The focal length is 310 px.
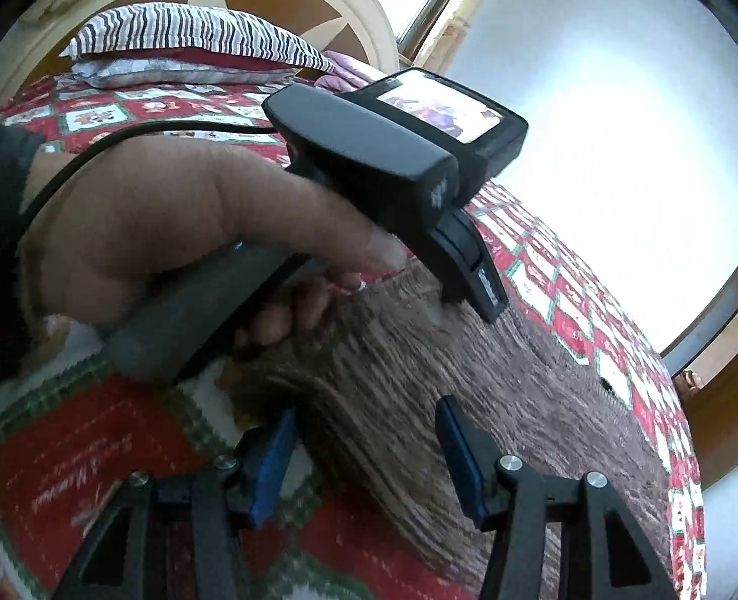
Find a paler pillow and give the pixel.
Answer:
(161, 74)

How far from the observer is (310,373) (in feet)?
0.394

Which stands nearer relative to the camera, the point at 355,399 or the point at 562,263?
the point at 355,399

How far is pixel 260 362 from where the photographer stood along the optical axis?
115 millimetres

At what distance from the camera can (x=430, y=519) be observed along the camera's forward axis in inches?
3.85

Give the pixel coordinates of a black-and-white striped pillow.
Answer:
(196, 30)

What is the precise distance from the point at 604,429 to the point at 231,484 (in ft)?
0.889

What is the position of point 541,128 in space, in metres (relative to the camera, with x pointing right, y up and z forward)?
(1.079, 1.098, 1.494)

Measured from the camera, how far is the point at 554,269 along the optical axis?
52.2 centimetres

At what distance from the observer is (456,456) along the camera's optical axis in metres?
0.085

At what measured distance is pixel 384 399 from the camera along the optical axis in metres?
0.129

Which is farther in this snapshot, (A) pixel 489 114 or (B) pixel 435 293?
(B) pixel 435 293

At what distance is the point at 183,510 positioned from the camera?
0.054 m

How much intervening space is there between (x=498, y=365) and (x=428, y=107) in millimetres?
157

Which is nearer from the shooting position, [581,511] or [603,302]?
[581,511]

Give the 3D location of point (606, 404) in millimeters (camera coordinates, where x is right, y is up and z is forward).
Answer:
(223, -92, 211)

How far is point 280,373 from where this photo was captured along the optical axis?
11.2 cm

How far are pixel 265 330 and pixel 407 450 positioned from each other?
0.250ft

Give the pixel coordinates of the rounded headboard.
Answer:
(282,5)

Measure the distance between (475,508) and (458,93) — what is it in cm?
15.6
